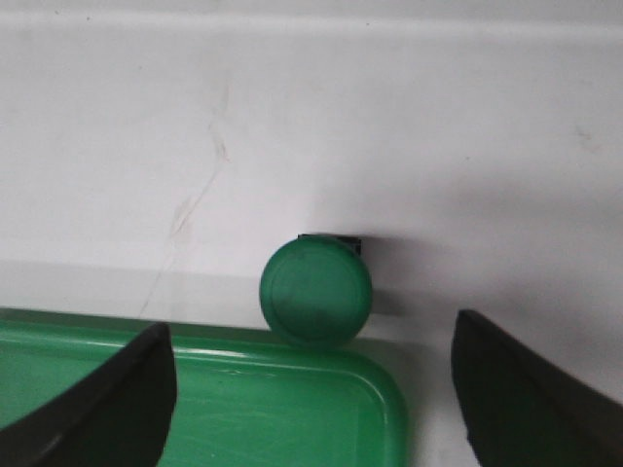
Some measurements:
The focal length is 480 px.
* **front-most of the spot at pixel (335,375), the spot at pixel (102,200):** the spot at pixel (335,375)
* **the spot at pixel (56,185) depth (from camera):** 252 millimeters
* **true distance the spot at pixel (82,128) to the spot at pixel (460,117):** 194 millimeters
* **distance camera to the spot at pixel (109,274):** 245 millimeters
